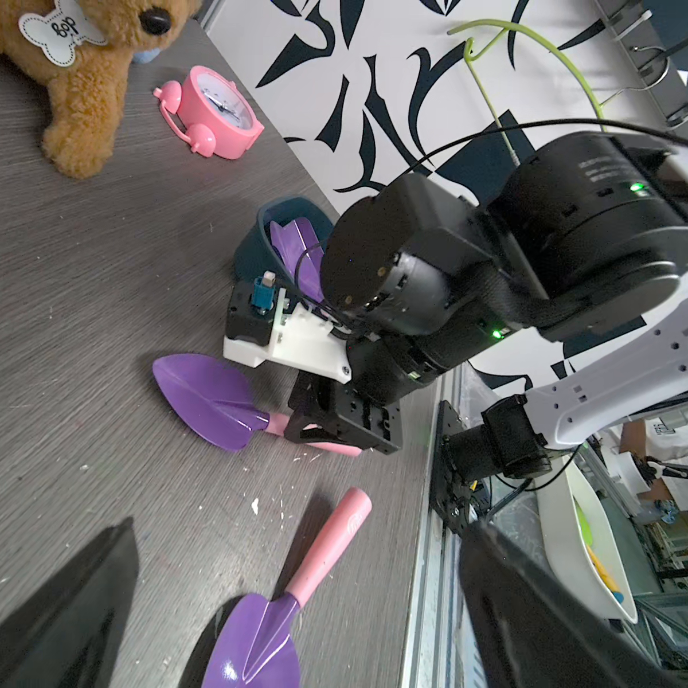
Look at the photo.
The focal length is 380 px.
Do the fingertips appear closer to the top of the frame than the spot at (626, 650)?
Yes
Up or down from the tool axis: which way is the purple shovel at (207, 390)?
Down
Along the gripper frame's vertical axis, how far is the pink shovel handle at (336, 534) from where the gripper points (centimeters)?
Down by 19.2 centimeters
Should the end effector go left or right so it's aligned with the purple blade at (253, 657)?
Left
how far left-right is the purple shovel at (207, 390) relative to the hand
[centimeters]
Left by 6.7 centimeters
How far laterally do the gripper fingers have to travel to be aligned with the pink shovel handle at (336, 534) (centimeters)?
Right by 3.7 centimeters
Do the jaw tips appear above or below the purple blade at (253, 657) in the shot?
Above
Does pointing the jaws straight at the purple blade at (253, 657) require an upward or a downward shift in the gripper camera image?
Down
